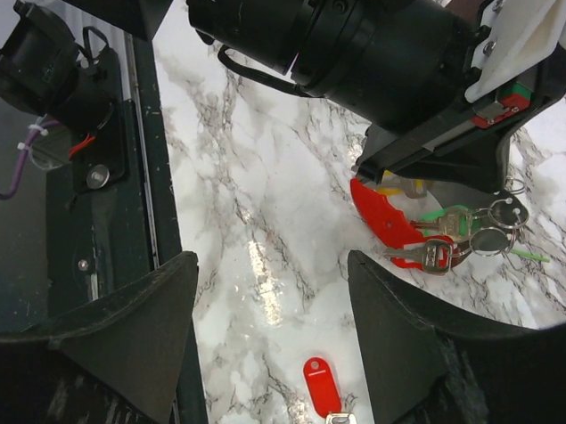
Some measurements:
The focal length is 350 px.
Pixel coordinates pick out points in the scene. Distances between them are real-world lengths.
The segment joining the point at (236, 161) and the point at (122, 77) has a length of 8.4 in.
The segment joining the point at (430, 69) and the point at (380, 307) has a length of 3.8 in.
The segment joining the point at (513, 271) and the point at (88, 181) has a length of 17.2 in.
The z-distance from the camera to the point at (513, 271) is 10.8 in.
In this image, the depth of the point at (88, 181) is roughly 15.9 in.
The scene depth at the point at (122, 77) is 17.7 in.
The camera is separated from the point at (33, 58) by 12.3 in.
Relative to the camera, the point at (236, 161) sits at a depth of 14.5 in.
